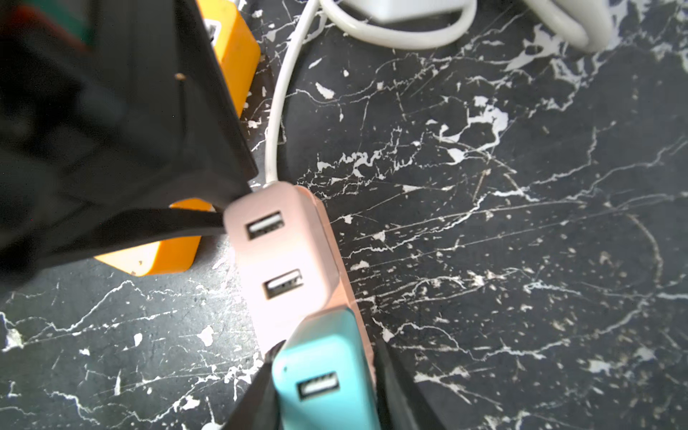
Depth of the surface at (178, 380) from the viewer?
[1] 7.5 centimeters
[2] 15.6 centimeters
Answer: [2]
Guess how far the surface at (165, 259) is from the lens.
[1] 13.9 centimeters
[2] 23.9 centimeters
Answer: [1]
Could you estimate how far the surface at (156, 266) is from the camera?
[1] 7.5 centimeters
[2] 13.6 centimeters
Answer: [2]
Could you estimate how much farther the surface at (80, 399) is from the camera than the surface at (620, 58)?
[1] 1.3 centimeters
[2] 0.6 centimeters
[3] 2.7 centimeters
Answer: [3]
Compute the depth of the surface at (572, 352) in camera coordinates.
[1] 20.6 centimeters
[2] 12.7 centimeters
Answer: [2]
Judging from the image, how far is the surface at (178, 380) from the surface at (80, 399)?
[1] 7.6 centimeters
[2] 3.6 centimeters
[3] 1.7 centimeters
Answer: [1]
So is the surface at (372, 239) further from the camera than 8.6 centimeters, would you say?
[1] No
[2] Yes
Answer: [2]
